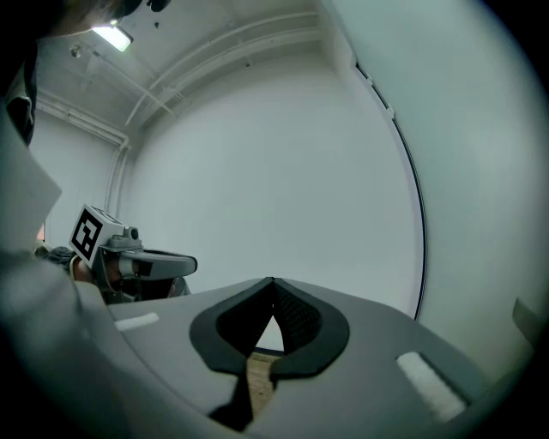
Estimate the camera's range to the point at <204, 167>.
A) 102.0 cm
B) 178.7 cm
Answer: A) 102.0 cm
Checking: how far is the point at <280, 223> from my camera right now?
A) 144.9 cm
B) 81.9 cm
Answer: B) 81.9 cm
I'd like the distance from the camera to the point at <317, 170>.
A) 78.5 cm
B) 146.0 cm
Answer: A) 78.5 cm
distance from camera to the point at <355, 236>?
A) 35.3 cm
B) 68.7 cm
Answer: B) 68.7 cm
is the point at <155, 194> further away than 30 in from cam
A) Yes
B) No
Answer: A) Yes
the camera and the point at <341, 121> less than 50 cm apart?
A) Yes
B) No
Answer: B) No
